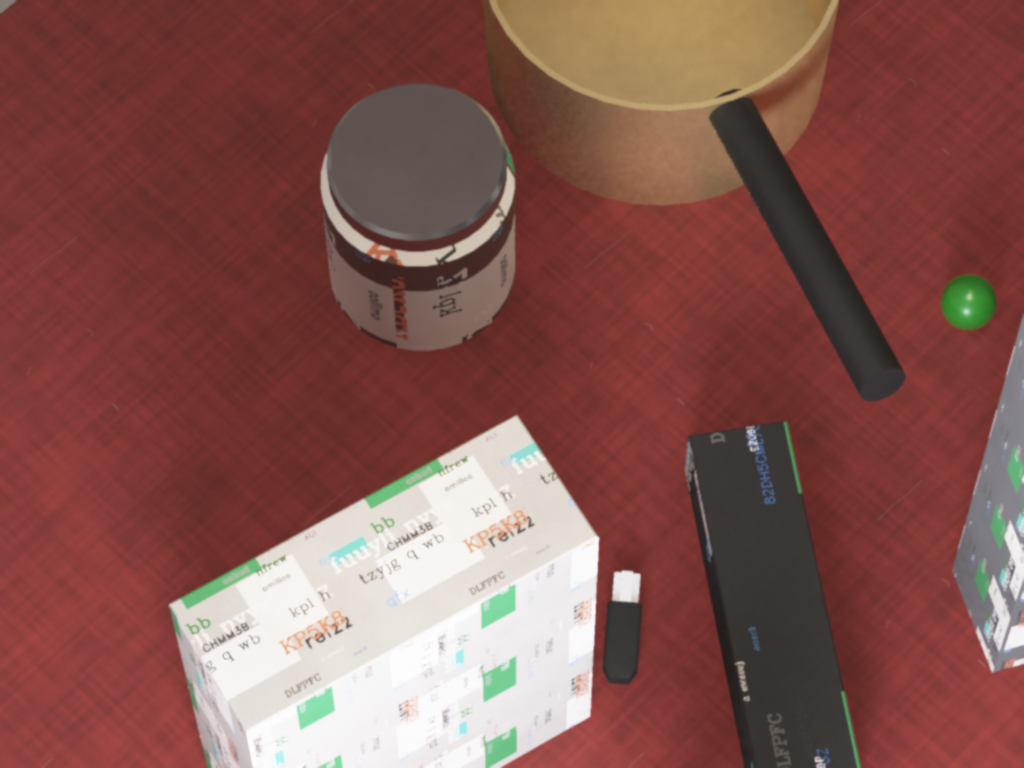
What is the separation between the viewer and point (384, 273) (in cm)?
162.6

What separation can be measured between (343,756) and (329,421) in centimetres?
24.2

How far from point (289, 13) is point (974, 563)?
17.54 inches

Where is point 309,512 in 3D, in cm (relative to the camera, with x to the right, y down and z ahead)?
(-9.3, 5.9, 166.2)

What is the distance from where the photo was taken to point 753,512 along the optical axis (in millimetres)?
1617

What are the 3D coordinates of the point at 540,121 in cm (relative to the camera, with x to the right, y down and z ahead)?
(1.3, -12.4, 170.1)

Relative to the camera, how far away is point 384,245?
160.9cm

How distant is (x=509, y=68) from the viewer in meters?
1.69

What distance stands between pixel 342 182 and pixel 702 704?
284mm

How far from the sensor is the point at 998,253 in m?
1.72

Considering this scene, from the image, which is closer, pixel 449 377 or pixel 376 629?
pixel 376 629

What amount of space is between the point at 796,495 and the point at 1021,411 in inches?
7.35

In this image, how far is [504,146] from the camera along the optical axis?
1619 mm

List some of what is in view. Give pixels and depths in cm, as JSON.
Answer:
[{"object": "box", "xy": [405, 624], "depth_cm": 141.7}, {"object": "jar", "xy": [419, 216], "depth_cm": 160.2}]

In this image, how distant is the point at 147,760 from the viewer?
1.61 metres

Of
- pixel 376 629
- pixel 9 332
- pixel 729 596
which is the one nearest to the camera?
pixel 376 629

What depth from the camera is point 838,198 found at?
173.2 centimetres

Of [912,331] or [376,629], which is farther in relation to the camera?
[912,331]
